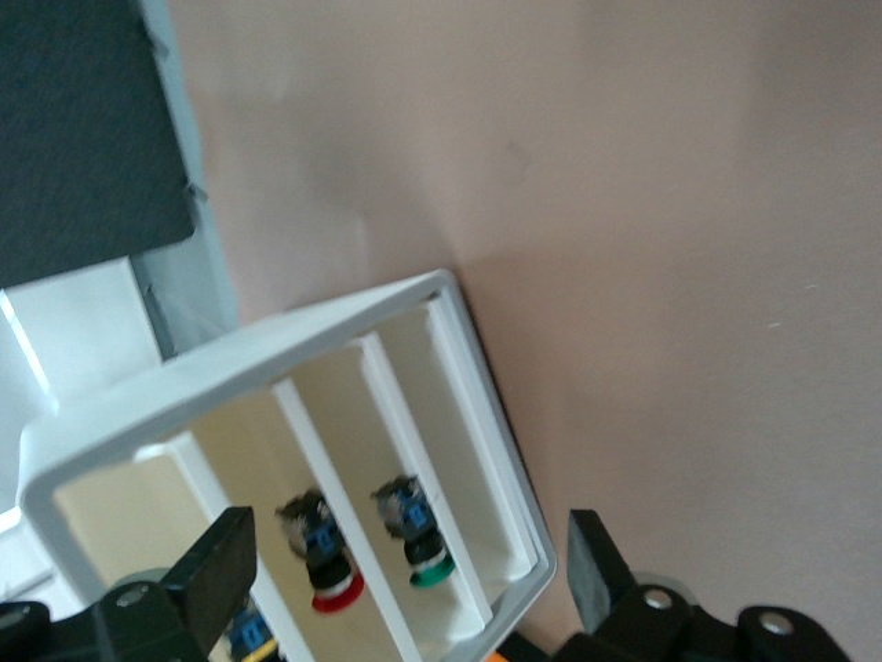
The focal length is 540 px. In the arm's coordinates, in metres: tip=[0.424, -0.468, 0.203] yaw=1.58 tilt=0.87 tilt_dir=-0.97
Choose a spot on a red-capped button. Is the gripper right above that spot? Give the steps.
Red-capped button: pixel (334, 592)
Spot straight below the gripper: (691, 309)
Offset right in the image ≈ -0.131 m
Offset up in the image ≈ -0.198 m
Image right, in the arm's axes = (cos(yaw), sin(yaw)) = (cos(1.58), sin(1.58)) = (-0.009, 1.000)
Image up, in the arm's axes = (-sin(yaw), cos(yaw)) = (-1.000, -0.009)
Move = offset right · image right + offset up · image up = -0.131 · (-0.009, 1.000) + (-0.198) · (-1.000, -0.009) = (0.199, -0.129) m
Target = tip + move = (0.424, -0.468) + (0.199, -0.129) = (0.623, -0.597) m
Distance to move = √(0.199² + (-0.129)²) = 0.237 m
Lined up (within 0.02 m)? 0.237 ≥ 0.02, so no
